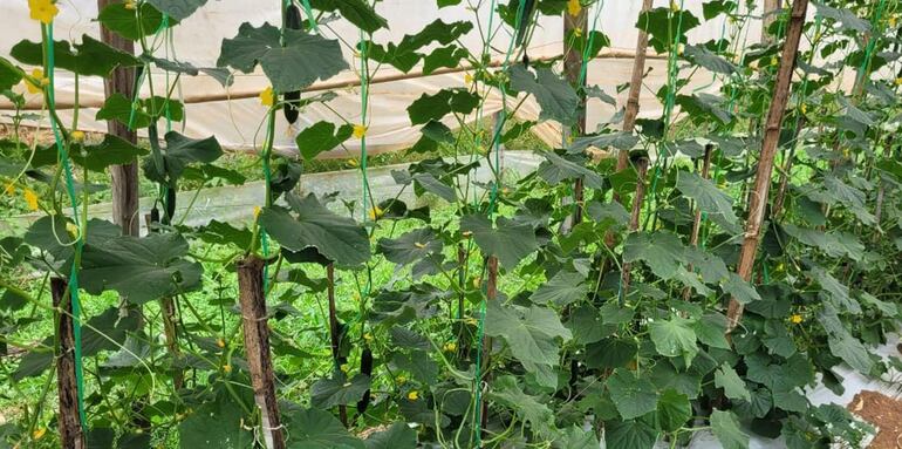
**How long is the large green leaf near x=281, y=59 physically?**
About 21 cm.

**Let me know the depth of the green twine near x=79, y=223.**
About 199 cm.

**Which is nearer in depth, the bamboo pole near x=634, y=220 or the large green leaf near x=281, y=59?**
The large green leaf.

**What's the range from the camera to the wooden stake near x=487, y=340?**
About 255 cm.

